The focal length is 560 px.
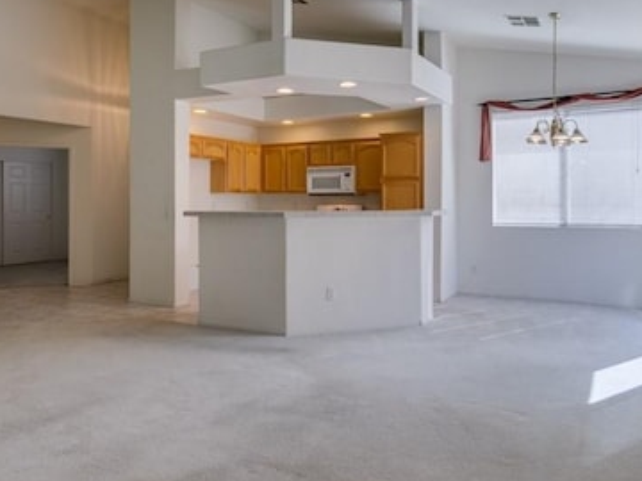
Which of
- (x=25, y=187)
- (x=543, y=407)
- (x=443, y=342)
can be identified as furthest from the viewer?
(x=25, y=187)

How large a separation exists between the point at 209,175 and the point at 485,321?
492 cm

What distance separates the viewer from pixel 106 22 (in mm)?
8384

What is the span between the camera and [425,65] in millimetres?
5980

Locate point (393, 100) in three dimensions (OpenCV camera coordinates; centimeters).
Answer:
(88, -169, 657)

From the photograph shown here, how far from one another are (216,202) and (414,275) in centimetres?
427

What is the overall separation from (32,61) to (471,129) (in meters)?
5.90

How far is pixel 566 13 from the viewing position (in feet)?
16.8

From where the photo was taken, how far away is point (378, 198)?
27.9ft

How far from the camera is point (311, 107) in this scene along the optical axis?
8.23 meters

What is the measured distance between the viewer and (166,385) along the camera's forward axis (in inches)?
158

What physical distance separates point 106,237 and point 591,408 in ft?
24.1

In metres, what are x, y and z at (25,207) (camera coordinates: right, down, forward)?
(-5.89, -0.70, 11.69)

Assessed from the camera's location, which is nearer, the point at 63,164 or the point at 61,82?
the point at 61,82

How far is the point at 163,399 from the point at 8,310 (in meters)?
4.01

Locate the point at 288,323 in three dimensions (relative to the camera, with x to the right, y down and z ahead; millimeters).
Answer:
(-295, 768, 5391)

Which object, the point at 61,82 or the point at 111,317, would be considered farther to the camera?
the point at 61,82

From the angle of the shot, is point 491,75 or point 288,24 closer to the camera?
point 288,24

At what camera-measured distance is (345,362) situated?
4517 millimetres

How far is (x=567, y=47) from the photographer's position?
6451 millimetres

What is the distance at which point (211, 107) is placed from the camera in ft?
24.5

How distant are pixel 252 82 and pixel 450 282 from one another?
3701 millimetres

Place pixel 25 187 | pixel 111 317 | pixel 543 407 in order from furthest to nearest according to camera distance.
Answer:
pixel 25 187 → pixel 111 317 → pixel 543 407
